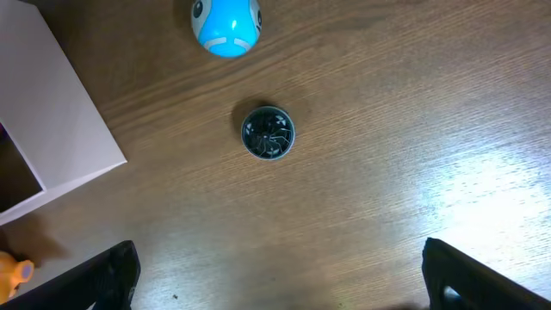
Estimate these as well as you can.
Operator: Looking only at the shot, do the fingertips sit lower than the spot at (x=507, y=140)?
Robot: Yes.
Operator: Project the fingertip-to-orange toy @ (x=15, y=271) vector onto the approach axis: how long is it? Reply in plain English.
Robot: Only counting the approach direction, the orange toy @ (x=15, y=271) is forward of the fingertip plane by 8 in.
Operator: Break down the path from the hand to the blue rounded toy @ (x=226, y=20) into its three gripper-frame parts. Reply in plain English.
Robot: To land the fingertips on the blue rounded toy @ (x=226, y=20), translate the gripper 1 in left, 3 in up and 7 in forward.
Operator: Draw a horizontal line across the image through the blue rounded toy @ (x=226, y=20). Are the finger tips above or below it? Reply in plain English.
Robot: In the image, the finger tips are below the blue rounded toy @ (x=226, y=20).
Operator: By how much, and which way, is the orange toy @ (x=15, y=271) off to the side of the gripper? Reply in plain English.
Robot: The arm's lateral step to align the jaws with the orange toy @ (x=15, y=271) is 13 in left.
